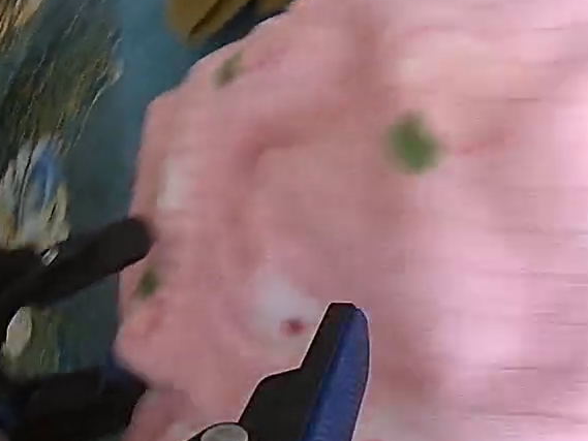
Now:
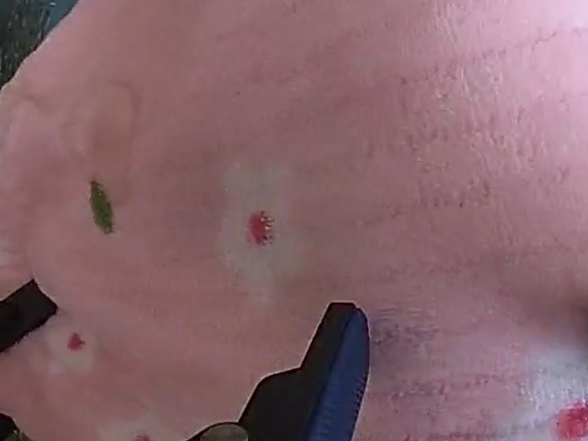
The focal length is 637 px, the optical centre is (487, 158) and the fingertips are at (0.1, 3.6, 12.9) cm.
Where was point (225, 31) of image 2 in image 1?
[391, 116]
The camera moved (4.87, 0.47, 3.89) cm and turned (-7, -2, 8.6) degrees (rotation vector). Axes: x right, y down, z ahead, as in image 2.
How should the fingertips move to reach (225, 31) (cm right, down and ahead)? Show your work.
Match in image 1: (391, 116)
Lens distortion: too large to triangulate
Depth ≈ 15.3 cm
Right of the camera ≈ -6.8 cm
Down from the camera ≈ -3.3 cm
From the fingertips = (right, down, depth) − fingertips = (-6.8, -3.3, 15.3) − (0.1, 3.6, 12.9) = (-6.9, -6.9, 2.4) cm
Between the fingers? no
